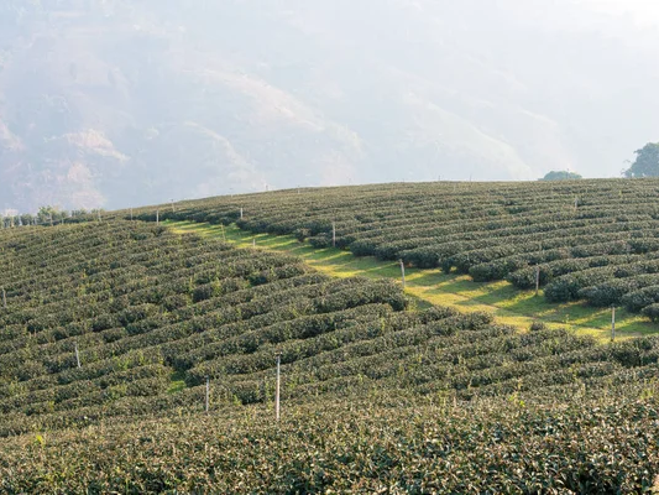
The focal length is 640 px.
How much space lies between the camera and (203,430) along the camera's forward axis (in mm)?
14729

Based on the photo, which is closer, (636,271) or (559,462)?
(559,462)

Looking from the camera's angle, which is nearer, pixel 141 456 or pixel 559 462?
pixel 559 462

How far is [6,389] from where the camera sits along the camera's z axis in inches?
973

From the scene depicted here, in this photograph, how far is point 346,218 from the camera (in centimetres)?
4311

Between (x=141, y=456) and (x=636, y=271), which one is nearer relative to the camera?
(x=141, y=456)

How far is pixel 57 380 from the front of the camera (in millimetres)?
24893

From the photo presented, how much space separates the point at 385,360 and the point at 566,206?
2430cm

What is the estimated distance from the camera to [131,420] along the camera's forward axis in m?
20.0

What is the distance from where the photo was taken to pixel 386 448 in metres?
12.0

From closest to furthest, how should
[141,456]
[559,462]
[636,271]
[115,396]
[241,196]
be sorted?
[559,462] < [141,456] < [115,396] < [636,271] < [241,196]

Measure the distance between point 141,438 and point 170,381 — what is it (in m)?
9.26

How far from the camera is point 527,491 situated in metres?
10.1

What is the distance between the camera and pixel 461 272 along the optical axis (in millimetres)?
31476

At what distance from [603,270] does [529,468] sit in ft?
61.9

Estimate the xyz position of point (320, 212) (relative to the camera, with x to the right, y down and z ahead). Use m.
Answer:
(-0.63, -2.55, 46.64)

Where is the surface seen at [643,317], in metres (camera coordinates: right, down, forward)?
(11.98, 2.67, 24.34)

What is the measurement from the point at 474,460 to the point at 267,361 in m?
13.3

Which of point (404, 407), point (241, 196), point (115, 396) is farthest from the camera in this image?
point (241, 196)

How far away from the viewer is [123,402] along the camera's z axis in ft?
71.6

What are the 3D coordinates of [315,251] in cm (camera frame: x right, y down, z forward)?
(-81, 26, 3821)

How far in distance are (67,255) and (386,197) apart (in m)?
24.0

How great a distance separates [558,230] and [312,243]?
1427cm
